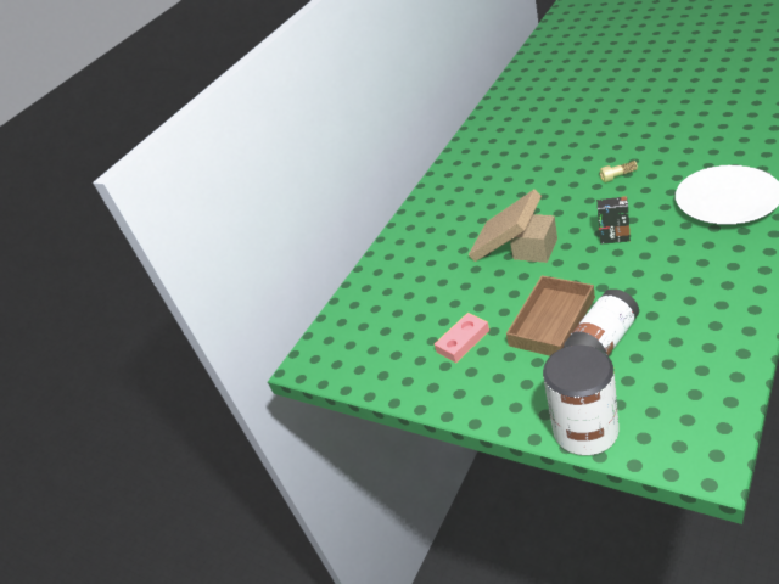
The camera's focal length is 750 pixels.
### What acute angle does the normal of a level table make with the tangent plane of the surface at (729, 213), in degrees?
89°.

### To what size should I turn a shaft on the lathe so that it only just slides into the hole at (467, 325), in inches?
0.7 in.

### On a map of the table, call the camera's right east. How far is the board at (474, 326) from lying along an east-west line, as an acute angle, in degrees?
45°.

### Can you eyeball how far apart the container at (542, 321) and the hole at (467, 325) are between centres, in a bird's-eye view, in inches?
4.5 in.

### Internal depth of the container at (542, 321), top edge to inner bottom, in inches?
0.8 in.

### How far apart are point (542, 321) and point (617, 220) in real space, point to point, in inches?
7.6 in.

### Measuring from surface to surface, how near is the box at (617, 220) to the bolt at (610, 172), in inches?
4.9 in.

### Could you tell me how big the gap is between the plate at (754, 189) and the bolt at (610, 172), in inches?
3.6 in.

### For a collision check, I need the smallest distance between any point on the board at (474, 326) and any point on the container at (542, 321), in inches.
1.5 in.

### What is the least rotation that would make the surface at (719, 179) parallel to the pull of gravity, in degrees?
55°.

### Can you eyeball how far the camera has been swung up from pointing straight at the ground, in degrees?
51°.

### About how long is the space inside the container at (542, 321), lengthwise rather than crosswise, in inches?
4.5 in.

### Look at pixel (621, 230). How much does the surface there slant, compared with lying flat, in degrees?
90°.

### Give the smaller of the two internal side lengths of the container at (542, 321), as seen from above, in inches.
2.8 in.

